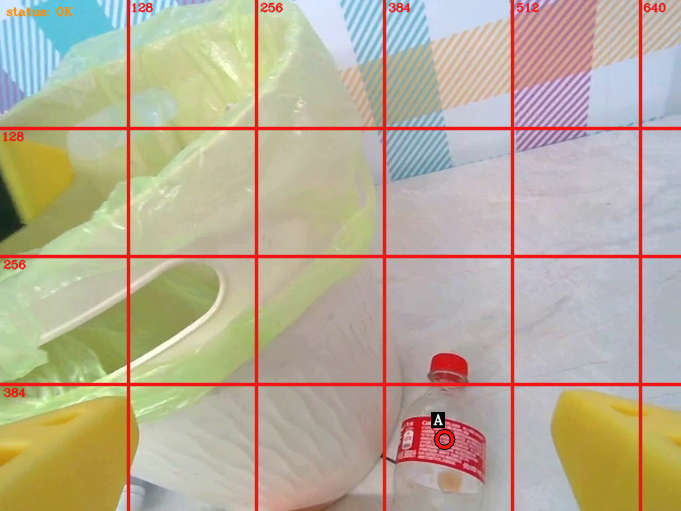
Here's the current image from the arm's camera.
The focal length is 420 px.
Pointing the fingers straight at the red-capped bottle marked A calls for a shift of 0.07 m to the right and 0.16 m down.
